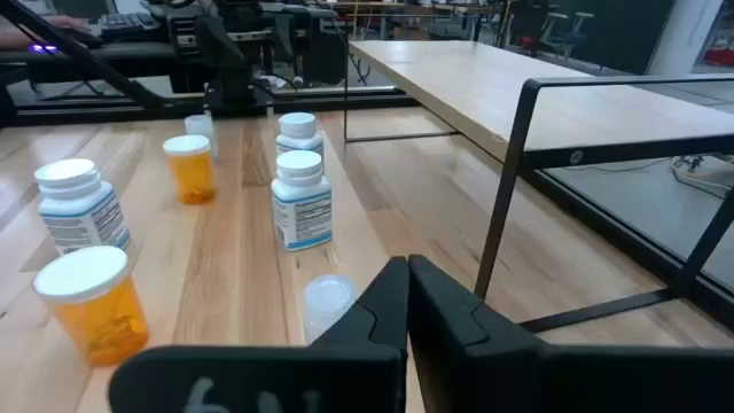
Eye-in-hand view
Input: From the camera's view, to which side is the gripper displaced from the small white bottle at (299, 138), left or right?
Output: Right.
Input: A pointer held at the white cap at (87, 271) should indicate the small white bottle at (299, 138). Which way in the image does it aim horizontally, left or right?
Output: Right.
